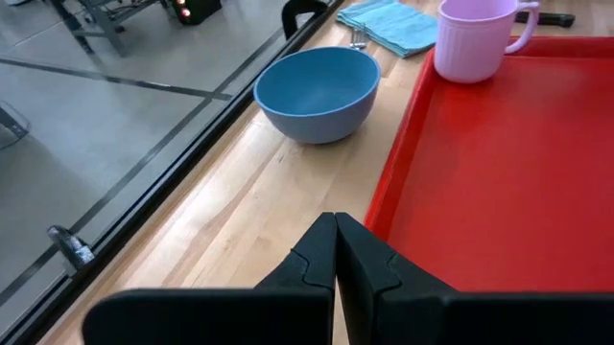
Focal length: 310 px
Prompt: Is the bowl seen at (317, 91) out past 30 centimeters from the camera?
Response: yes

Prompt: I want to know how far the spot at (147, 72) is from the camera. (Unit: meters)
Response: 2.84

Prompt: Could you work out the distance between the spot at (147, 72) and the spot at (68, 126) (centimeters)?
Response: 82

